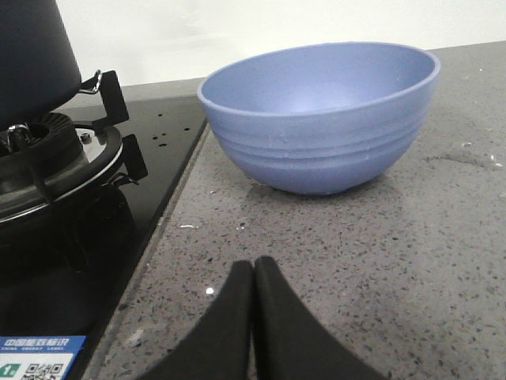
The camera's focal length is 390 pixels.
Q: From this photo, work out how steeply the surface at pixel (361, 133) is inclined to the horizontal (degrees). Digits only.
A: 78
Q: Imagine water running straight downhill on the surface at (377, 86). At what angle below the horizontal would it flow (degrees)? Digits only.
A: 71
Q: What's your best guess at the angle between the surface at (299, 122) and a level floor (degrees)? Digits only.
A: 84
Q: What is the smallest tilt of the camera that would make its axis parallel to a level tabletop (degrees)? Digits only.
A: 31
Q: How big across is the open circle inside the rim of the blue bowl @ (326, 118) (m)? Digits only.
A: 0.14
